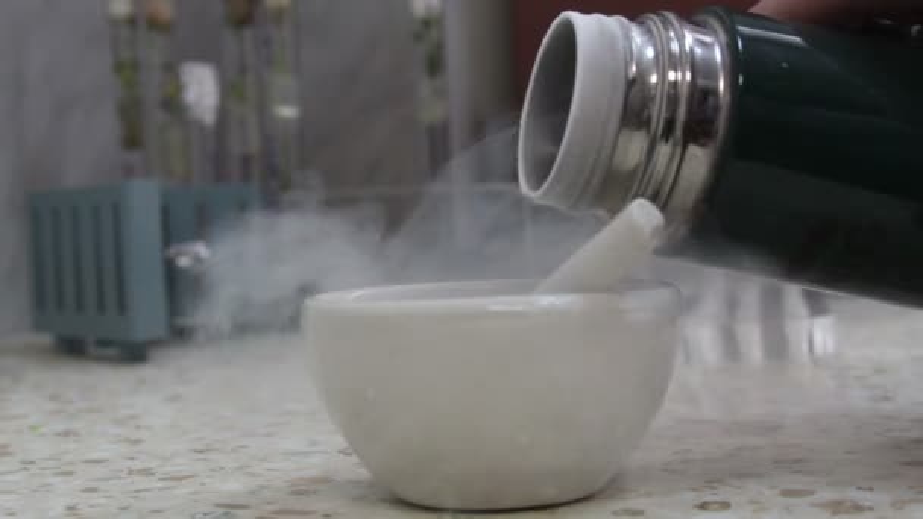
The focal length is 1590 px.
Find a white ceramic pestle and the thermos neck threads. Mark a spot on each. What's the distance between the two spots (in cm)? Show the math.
White ceramic pestle: pixel (609, 252), depth ≈ 42.1 cm
Thermos neck threads: pixel (626, 113), depth ≈ 43.0 cm
Difference across the image ≈ 3.8 cm
Depth difference = 43.0 - 42.1 = 0.9 cm
Total distance = sqrt(difference across the image^2 + depth difference^2) = sqrt(3.8^2 + 0.9^2) = 3.9 cm
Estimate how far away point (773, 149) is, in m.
0.434
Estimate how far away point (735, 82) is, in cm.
43.3
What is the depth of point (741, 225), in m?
0.441
